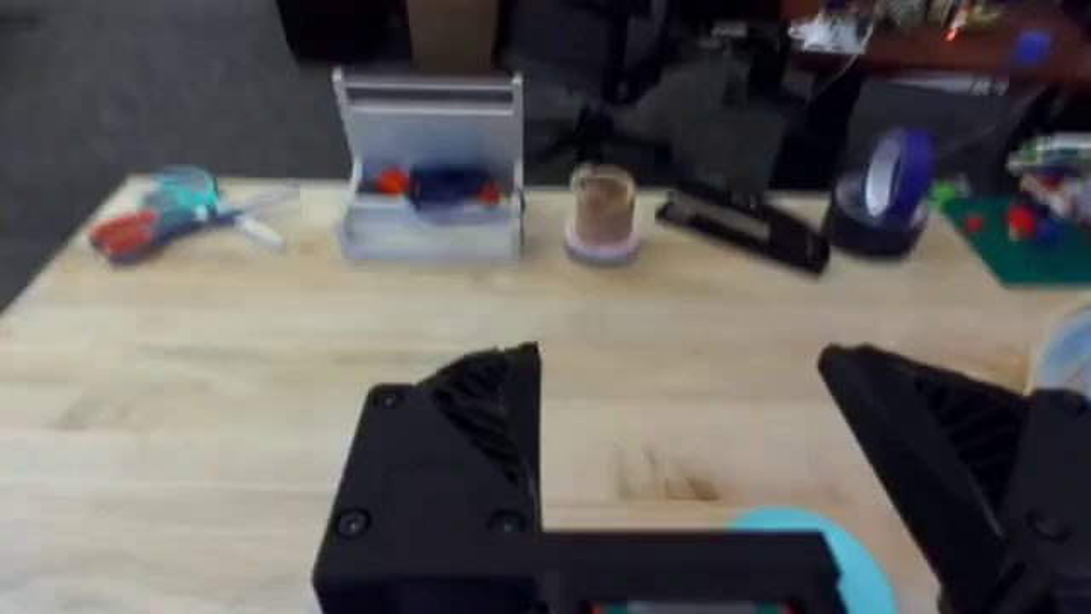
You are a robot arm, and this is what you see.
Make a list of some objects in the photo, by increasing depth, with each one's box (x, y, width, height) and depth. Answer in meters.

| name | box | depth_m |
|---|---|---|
| blue tape roll | [728, 507, 169, 107] | 0.398 |
| blue tape roll | [864, 128, 68, 95] | 0.602 |
| brown tape roll | [566, 164, 70, 99] | 0.619 |
| black tape roll | [822, 174, 107, 85] | 0.636 |
| black stapler | [656, 179, 174, 97] | 0.643 |
| scissors | [89, 167, 209, 97] | 0.683 |
| black office chair | [494, 0, 178, 165] | 1.838 |
| cardboard box | [406, 0, 92, 75] | 2.741 |

